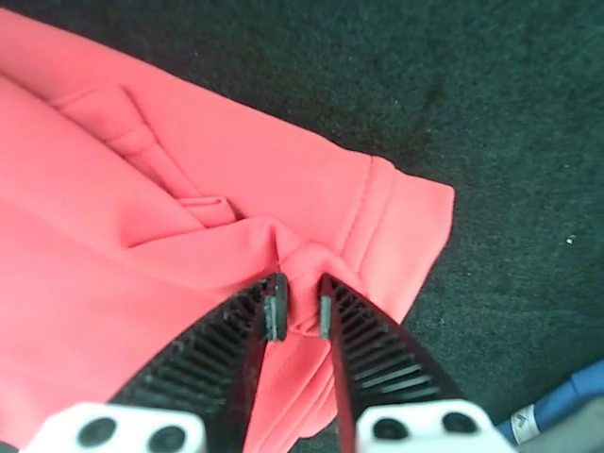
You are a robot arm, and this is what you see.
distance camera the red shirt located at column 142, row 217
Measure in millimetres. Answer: ~138 mm
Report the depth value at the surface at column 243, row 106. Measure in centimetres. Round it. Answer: ~14 cm
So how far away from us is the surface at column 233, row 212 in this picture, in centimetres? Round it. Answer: ~14 cm
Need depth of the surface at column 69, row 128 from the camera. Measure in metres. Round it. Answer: ~0.13 m
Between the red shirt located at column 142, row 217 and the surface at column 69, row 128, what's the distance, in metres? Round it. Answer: ~0.03 m
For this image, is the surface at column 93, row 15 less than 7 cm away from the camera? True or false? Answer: false
